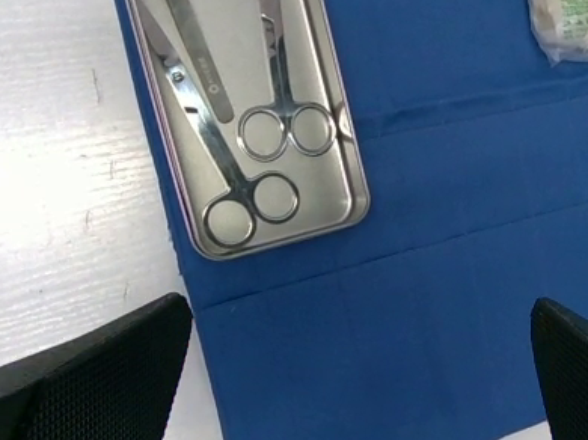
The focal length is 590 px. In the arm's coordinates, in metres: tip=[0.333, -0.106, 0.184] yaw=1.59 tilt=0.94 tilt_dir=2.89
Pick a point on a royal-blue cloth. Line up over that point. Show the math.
Royal-blue cloth: pixel (368, 347)
Where the gripper would land: (259, 275)
Gap right in the image ≈ 0.061 m
Gap up in the image ≈ -0.041 m
Image right, in the arm's axes = (cos(yaw), sin(yaw)) = (cos(1.59), sin(1.59)) = (-0.019, 1.000)
Image up, in the arm's axes = (-sin(yaw), cos(yaw)) = (-1.000, -0.019)
Move = gap right · image right + gap up · image up = 0.061 · (-0.019, 1.000) + (-0.041) · (-1.000, -0.019) = (0.040, 0.062) m
Target = tip + move = (0.333, -0.106) + (0.040, 0.062) = (0.373, -0.044) m
Length of the move = √(0.040² + 0.062²) = 0.074 m
Lined up already (within 0.02 m)? 0.074 ≥ 0.02, so no
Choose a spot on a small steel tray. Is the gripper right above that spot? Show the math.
Small steel tray: pixel (267, 171)
Where the gripper would land: (259, 275)
Gap right in the image ≈ 0.003 m
Gap up in the image ≈ 0.055 m
Image right, in the arm's axes = (cos(yaw), sin(yaw)) = (cos(1.59), sin(1.59)) = (-0.019, 1.000)
Image up, in the arm's axes = (-sin(yaw), cos(yaw)) = (-1.000, -0.019)
Move = gap right · image right + gap up · image up = 0.003 · (-0.019, 1.000) + 0.055 · (-1.000, -0.019) = (-0.055, 0.002) m
Target = tip + move = (0.333, -0.106) + (-0.055, 0.002) = (0.278, -0.104) m
Length of the move = √((-0.055)² + 0.002²) = 0.055 m
Lined up (within 0.02 m)? 0.055 ≥ 0.02, so no
